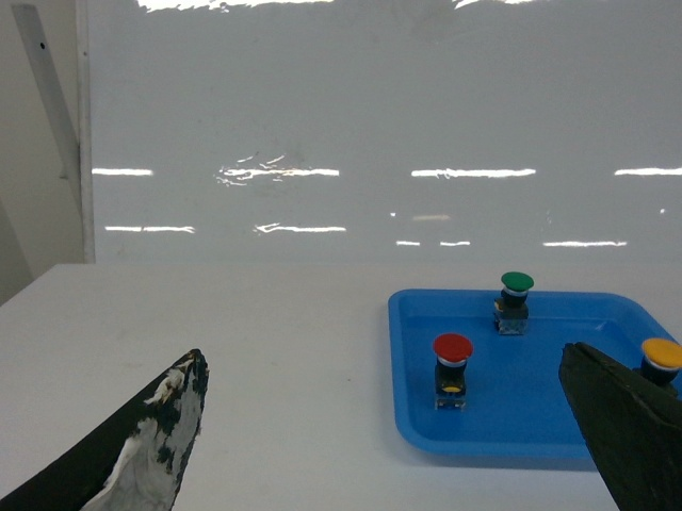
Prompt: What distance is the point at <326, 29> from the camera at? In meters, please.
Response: The depth is 0.691 m.

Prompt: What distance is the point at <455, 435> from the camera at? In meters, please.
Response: The depth is 0.412 m.

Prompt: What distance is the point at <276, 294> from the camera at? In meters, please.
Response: The depth is 0.648 m.

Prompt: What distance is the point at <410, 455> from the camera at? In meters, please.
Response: The depth is 0.399 m.

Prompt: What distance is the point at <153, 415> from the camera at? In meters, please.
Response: The depth is 0.075 m.

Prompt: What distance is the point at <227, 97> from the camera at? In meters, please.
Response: The depth is 0.710 m.

